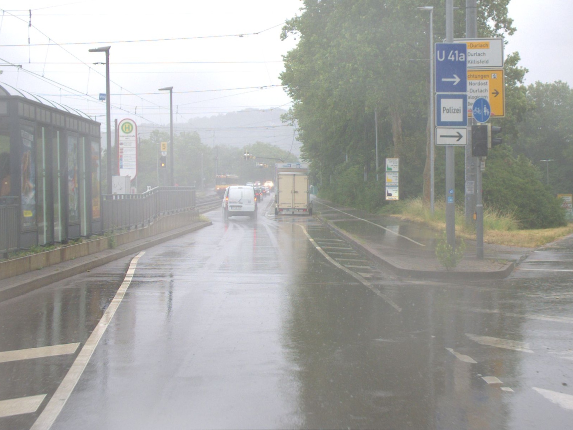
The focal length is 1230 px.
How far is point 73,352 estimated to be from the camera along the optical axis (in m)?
11.5

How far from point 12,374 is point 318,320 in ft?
40.7

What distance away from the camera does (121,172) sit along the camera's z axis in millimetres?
30990

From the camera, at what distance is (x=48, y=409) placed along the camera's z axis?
8.82m

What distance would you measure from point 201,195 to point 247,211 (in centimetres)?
1319

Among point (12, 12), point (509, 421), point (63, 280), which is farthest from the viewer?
point (509, 421)

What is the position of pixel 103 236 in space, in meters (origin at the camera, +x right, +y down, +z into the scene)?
(-4.03, 0.48, 27.06)

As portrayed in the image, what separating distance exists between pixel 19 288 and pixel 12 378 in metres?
6.67

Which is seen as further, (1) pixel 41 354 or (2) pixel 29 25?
(2) pixel 29 25

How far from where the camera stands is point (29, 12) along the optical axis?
15801 millimetres

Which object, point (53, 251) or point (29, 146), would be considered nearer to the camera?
point (29, 146)

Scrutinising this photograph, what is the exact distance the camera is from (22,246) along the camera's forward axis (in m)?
19.6

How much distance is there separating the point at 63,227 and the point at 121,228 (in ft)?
19.1

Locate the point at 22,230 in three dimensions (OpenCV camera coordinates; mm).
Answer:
(-4221, 242, 19626)

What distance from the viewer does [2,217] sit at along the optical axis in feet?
60.0

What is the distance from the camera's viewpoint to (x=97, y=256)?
2513 cm

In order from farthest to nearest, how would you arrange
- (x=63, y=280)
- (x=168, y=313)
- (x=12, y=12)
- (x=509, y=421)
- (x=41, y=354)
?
(x=168, y=313), (x=509, y=421), (x=63, y=280), (x=12, y=12), (x=41, y=354)

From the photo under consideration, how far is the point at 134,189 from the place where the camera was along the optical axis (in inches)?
1293

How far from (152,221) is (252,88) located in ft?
44.7

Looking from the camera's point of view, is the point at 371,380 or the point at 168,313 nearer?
the point at 371,380

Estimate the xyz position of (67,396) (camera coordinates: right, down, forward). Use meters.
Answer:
(-1.64, 1.35, 9.18)

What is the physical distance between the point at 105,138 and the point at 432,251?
9053 mm

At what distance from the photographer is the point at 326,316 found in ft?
72.8
